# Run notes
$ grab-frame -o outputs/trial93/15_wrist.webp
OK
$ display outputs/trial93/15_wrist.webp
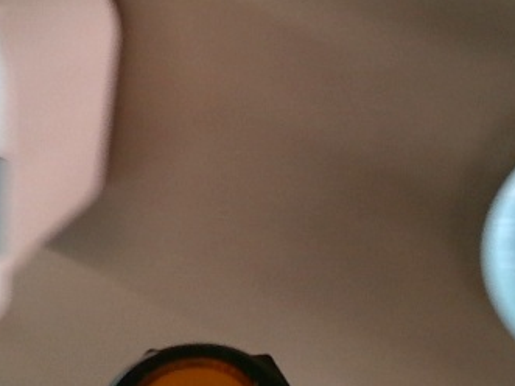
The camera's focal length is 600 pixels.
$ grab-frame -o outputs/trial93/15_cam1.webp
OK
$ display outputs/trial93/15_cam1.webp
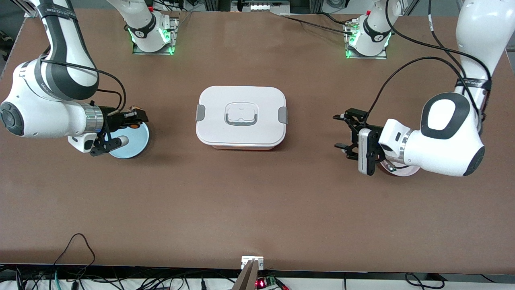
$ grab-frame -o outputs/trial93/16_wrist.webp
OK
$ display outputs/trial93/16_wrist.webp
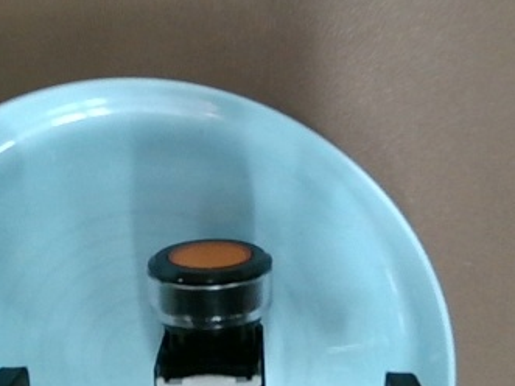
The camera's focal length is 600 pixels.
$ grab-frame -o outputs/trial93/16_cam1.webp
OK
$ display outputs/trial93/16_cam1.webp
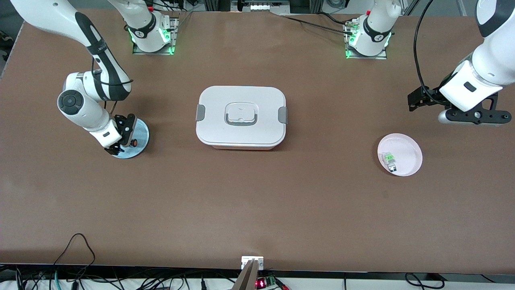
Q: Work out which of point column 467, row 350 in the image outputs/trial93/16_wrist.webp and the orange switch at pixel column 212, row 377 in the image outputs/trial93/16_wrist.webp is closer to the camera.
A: orange switch at pixel column 212, row 377 in the image outputs/trial93/16_wrist.webp
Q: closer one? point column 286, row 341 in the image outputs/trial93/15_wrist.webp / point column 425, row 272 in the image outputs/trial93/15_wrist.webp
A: point column 425, row 272 in the image outputs/trial93/15_wrist.webp
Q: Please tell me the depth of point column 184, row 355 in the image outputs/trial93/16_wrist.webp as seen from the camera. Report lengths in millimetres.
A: 159
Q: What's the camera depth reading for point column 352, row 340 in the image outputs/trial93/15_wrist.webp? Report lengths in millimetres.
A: 436
